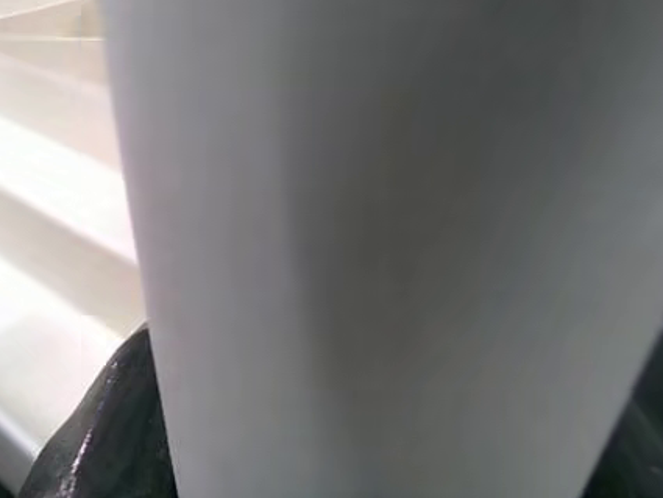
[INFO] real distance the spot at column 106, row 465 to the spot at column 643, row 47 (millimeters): 56
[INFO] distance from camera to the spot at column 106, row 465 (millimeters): 57
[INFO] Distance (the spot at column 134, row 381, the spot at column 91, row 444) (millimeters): 8
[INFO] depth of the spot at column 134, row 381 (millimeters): 65
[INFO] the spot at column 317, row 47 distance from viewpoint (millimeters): 44
